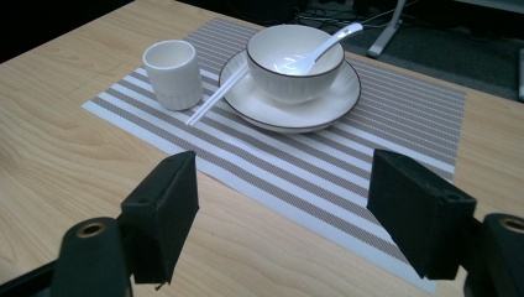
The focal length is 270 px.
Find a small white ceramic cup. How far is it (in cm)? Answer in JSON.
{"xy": [169, 58], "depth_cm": 34.7}
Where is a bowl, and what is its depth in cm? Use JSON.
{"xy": [282, 42], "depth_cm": 35.3}
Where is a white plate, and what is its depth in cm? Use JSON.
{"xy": [304, 118], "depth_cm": 34.0}
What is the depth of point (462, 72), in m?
1.523
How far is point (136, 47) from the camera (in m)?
0.453
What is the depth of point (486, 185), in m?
0.287
